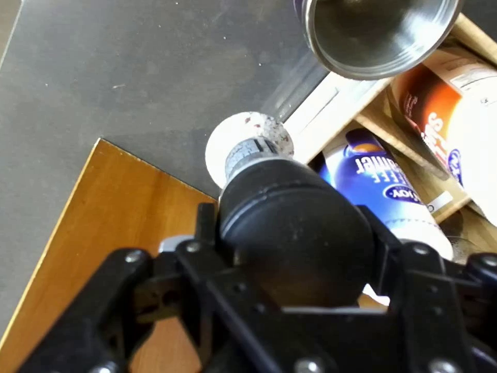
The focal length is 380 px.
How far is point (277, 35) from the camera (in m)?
0.37
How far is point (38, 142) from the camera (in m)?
0.45
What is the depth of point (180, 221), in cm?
42.8
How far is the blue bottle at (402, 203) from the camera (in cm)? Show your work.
Real size ≈ 13.0 cm
Edges: (339, 148), (453, 248)
Apparent size = sqrt((453 - 339)^2 + (248 - 148)^2) = 152 px
Distance = focal length * real size / apparent size = 380 * 13.0 / 152 = 32.5 cm
